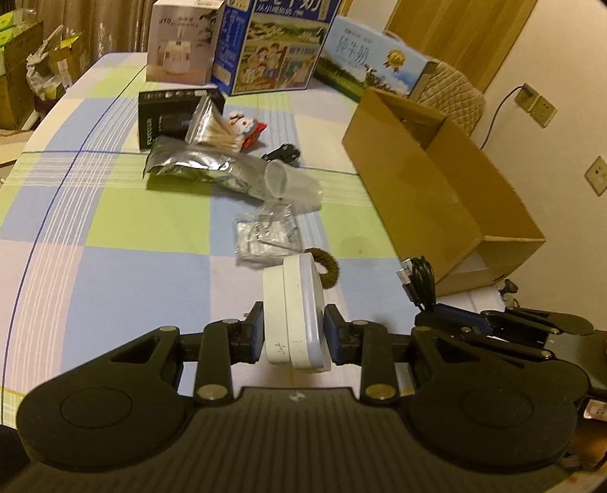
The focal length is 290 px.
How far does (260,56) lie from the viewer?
473 millimetres

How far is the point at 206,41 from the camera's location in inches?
16.99

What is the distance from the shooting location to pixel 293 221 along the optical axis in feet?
1.11

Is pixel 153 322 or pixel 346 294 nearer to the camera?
pixel 153 322

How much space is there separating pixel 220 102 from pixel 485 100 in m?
1.01

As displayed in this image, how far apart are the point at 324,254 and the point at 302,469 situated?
0.966 feet

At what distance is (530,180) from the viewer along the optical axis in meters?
0.71

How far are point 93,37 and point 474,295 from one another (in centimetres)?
194.6

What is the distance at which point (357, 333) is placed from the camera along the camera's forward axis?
4.24 inches

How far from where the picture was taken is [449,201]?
291mm

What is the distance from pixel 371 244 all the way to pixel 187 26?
51.9cm

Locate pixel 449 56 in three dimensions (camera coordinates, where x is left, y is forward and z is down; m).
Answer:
(-0.493, 0.711, -0.628)

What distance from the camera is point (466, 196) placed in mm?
489

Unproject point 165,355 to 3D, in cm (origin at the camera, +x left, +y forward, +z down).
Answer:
(4.1, 7.4, 3.3)

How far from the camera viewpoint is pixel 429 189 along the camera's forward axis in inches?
12.67

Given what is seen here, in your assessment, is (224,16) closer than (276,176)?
No

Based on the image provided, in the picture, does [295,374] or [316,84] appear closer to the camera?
[295,374]

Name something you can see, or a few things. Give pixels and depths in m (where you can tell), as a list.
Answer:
- black box (166, 116): 0.335 m
- clear plastic cup (291, 185)
- black toy car (284, 153)
- silver foil pouch (197, 170): 0.316 m
- small toy (249, 129): 0.400 m
- white square box (295, 316): 0.131 m
